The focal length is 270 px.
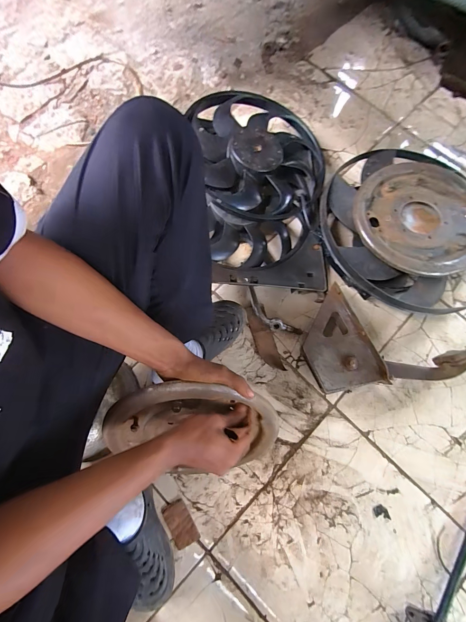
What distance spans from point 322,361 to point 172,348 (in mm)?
350

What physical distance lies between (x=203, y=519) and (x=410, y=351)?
1.973ft

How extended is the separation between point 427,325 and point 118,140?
0.729 metres

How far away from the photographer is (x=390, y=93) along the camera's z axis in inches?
32.80

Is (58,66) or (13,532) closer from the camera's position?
(13,532)

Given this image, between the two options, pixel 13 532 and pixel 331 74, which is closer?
pixel 13 532

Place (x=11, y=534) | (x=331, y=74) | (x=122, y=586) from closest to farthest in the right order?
1. (x=11, y=534)
2. (x=122, y=586)
3. (x=331, y=74)

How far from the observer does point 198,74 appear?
2.845 ft

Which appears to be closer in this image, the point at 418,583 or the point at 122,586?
the point at 122,586

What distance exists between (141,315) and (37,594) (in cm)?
33.6

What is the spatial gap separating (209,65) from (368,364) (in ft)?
3.231

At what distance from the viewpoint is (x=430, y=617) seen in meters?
0.476

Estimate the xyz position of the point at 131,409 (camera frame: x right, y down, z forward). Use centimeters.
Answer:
(-15.6, 15.4, 41.2)

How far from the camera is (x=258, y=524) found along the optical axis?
542mm

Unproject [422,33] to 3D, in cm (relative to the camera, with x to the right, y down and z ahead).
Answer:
(55.1, -80.1, 82.7)

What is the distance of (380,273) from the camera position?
0.612 m

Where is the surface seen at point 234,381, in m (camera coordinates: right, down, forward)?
(0.002, 0.106, 0.395)

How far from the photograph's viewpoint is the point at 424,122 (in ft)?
2.662

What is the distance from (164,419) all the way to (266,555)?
37.1 centimetres

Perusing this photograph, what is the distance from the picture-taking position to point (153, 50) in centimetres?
91.1

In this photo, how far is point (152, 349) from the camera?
38.0cm

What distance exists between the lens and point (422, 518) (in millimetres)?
529

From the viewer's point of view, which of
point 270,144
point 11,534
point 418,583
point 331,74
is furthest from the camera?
point 331,74
